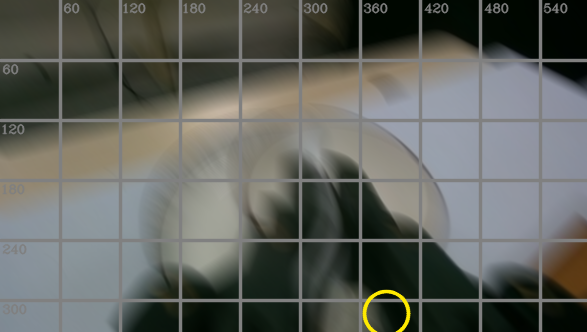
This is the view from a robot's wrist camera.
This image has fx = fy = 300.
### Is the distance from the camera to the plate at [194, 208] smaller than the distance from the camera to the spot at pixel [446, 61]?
Yes

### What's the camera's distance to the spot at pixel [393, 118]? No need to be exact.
34 cm

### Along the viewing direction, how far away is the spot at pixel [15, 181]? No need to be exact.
25 cm

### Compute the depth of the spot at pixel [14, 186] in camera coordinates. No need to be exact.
25 cm

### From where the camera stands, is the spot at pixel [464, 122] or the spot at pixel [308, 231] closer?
The spot at pixel [308, 231]

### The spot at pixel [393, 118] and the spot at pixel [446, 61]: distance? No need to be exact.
25 cm

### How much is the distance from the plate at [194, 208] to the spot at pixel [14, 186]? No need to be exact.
17 cm

